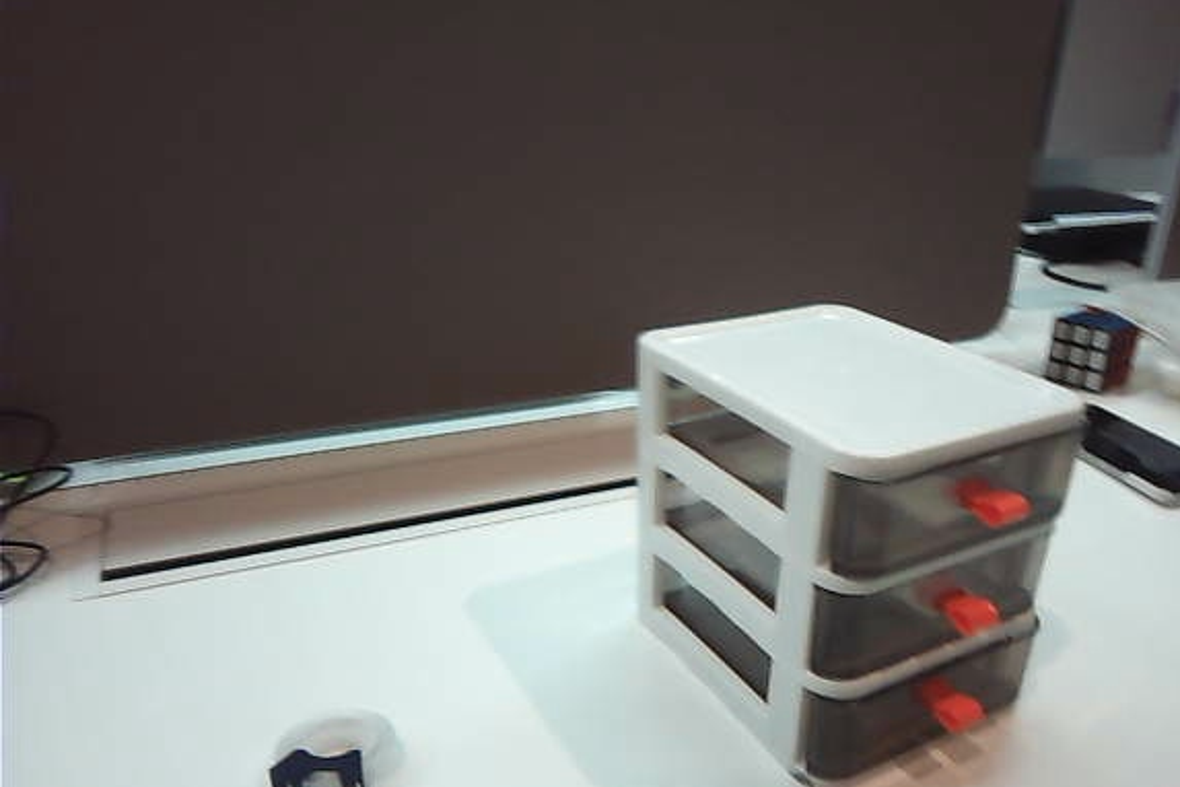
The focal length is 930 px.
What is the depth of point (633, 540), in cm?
58.5
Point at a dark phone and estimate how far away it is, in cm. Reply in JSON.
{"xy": [1164, 454], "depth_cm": 70.4}
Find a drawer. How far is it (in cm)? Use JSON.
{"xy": [855, 406], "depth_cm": 36.9}
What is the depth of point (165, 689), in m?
0.445
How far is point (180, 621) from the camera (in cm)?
49.5
